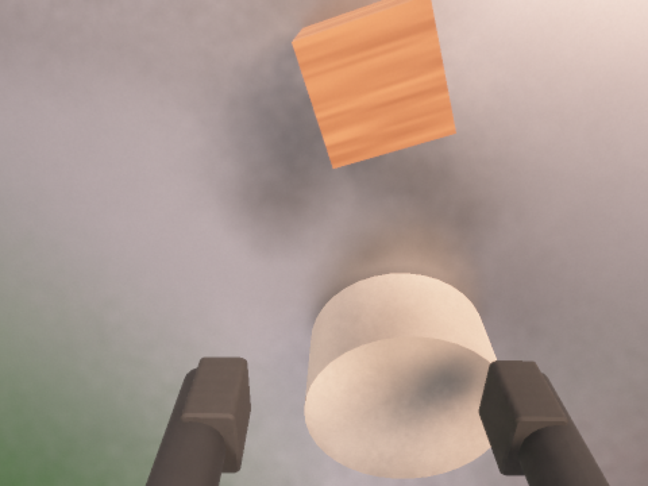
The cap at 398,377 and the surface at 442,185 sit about 4.8 cm from each other.
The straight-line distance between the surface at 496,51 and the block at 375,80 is 3.6 cm.
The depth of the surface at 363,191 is 11.9 cm.
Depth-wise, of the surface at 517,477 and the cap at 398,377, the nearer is the cap at 398,377.
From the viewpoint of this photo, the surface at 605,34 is 9.9 cm away.
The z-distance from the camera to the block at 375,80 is 8.3 cm.
